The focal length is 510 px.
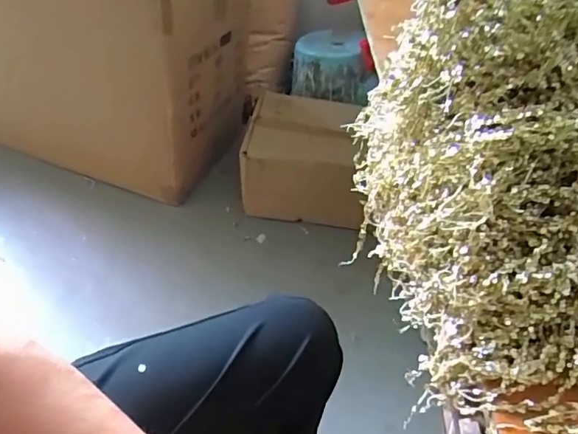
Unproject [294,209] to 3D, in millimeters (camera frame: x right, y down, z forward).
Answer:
(14, -19, 1335)

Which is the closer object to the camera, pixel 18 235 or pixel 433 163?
pixel 433 163

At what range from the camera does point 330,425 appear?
96.5cm

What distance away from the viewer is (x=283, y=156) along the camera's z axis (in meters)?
1.252

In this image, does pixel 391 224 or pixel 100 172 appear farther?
pixel 100 172

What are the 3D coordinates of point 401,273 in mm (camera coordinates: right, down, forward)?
(98, 49, 444)

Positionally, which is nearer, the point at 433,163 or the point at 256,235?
the point at 433,163

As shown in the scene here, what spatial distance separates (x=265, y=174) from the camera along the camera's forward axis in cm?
128.6

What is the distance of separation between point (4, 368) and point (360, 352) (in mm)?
837

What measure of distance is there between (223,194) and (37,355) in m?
1.143

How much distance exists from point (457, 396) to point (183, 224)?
3.303 ft

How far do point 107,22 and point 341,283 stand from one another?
753 mm

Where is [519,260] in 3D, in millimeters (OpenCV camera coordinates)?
(154, 29, 342)

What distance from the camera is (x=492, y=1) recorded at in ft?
1.122

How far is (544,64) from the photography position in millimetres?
336

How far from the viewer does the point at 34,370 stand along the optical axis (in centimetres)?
31.7

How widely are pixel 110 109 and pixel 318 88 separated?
2.151 ft

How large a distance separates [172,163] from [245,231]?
25.9cm

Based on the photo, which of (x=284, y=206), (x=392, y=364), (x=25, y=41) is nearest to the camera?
(x=392, y=364)

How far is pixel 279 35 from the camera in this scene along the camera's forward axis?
1576 mm

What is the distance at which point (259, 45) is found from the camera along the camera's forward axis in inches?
62.73

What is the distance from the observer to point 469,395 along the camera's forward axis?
0.353 metres

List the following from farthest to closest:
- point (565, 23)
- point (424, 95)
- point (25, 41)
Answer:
point (25, 41)
point (424, 95)
point (565, 23)
